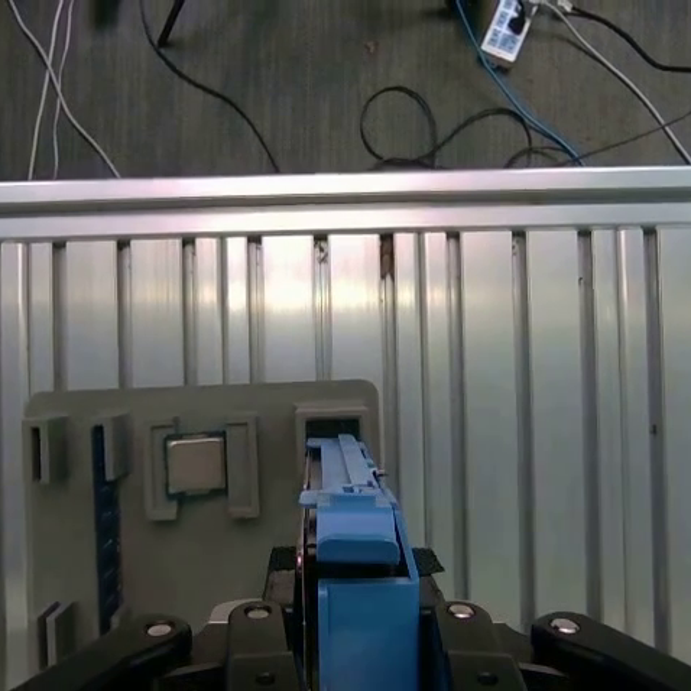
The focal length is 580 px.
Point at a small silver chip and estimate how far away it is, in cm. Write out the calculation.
Position in the image: (194, 456)
Edge pixels: (166, 466), (224, 463)
Size in pixels = √((224 - 166)² + (466 - 463)²) = 58 px
True size ≈ 3.3 cm
Depth = focal length · true size / size in pixels = 580 · 3.3 / 58 = 33.0 cm
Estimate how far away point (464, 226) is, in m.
0.348
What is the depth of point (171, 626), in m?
0.108
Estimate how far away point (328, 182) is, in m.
0.347
